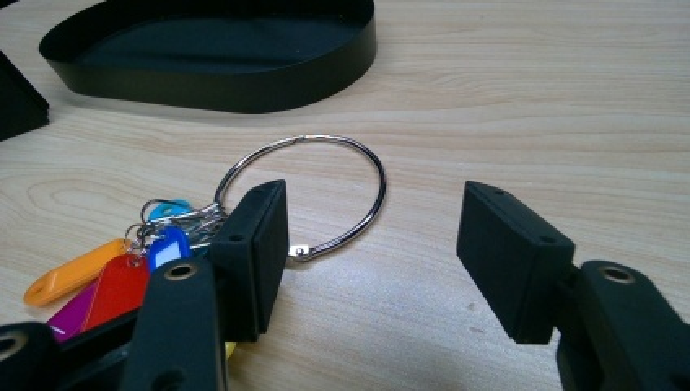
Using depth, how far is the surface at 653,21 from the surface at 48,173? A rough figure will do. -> 43 cm
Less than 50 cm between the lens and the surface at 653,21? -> yep
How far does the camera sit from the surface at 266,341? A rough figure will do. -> 13 cm
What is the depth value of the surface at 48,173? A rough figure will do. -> 22 cm
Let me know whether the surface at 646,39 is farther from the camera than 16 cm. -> yep
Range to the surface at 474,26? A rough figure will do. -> 28 cm
